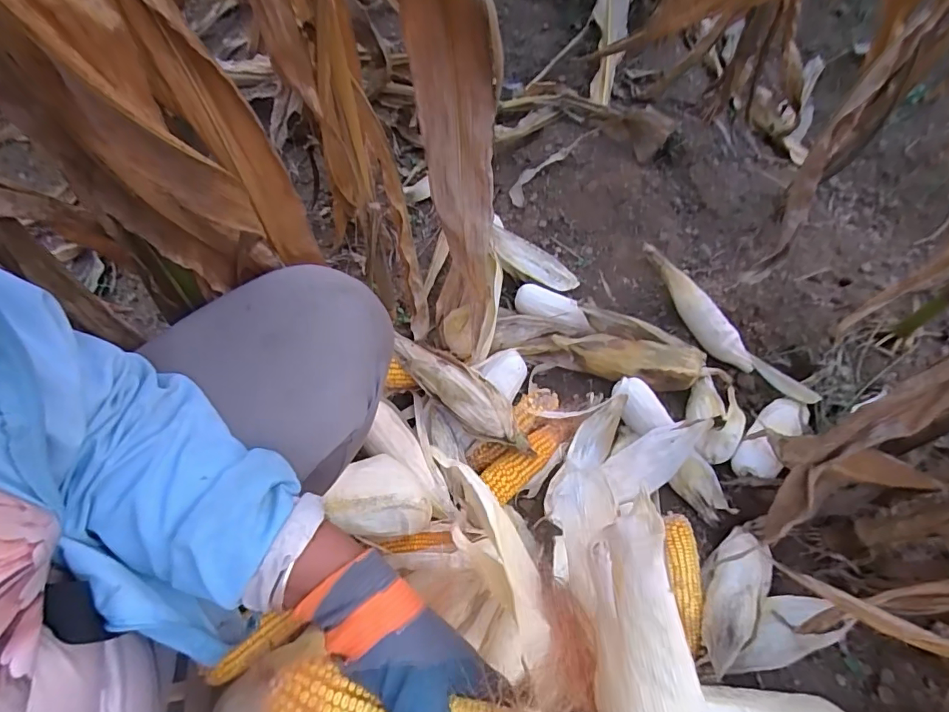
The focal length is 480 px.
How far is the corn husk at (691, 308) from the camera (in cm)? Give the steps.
Edges: (643, 244), (747, 373)
True size ≈ 26.9 cm
Size in the image = √((747 − 643)² + (373 − 244)²) = 166 px
Depth = focal length × true size / size in the image = 480 × 26.9 / 166 = 77.8 cm
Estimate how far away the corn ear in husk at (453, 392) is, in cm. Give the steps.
Edges: (398, 333), (526, 450)
True size ≈ 25.1 cm
Size in the image = √((526 − 398)² + (450 − 333)²) = 173 px
Depth = focal length × true size / size in the image = 480 × 25.1 / 173 = 69.6 cm
